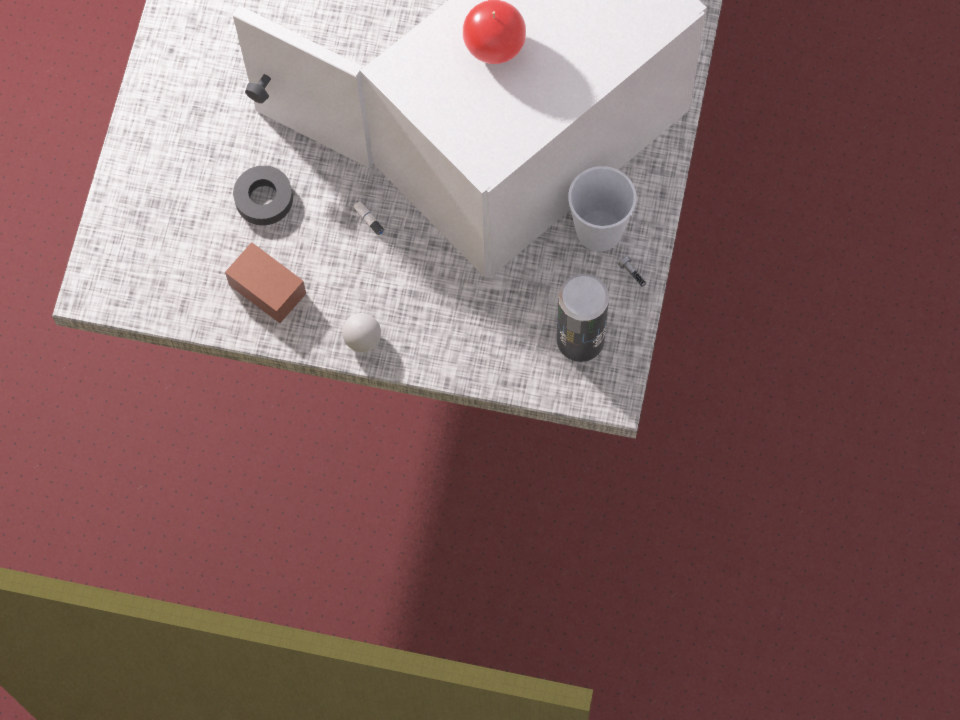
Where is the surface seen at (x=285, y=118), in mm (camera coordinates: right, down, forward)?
(-222, -276, 2531)

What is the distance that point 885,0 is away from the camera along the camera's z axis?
132.14 inches

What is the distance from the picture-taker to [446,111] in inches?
90.73

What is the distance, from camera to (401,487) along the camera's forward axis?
122.14 inches

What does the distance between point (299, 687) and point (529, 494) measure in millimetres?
932

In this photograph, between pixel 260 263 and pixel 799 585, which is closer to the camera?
pixel 260 263

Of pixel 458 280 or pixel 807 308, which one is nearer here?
pixel 458 280

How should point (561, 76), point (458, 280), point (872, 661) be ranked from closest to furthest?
point (561, 76)
point (458, 280)
point (872, 661)

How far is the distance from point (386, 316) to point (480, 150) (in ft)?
0.88

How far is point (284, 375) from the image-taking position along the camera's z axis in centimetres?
316.3

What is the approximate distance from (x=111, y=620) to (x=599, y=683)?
3.480 ft

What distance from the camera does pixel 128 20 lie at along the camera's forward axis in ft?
11.04

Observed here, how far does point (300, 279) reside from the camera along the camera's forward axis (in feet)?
8.03

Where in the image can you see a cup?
(601, 206)

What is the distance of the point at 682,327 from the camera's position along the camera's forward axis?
3179 mm

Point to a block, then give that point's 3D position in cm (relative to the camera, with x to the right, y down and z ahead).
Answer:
(265,282), at (-23.7, -8.6, 244.6)

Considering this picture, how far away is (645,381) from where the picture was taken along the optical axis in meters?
2.44

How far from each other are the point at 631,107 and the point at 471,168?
0.22 m

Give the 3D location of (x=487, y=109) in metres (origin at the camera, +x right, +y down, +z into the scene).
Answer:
(0.008, -0.260, 2.305)
